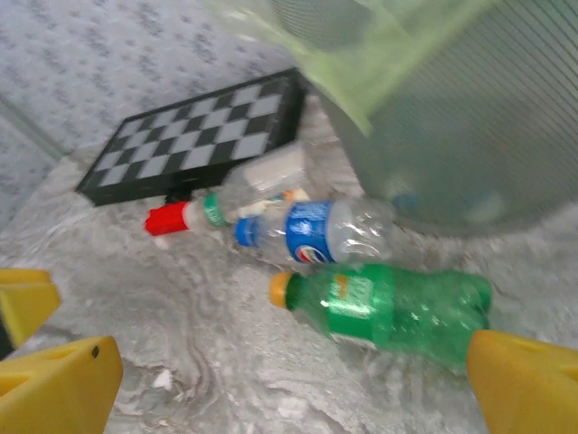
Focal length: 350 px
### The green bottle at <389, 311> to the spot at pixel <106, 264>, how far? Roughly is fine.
40 cm

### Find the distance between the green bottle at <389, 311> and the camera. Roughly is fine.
22 cm

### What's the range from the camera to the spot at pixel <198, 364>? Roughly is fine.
32 cm

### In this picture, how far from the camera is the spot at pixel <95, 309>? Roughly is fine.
42 cm

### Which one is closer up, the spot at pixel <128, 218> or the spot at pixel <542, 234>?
the spot at pixel <542, 234>

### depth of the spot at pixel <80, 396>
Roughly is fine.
8 cm

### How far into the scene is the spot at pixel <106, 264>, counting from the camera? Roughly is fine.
47 cm

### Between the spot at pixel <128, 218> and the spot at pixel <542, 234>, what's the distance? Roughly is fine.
50 cm

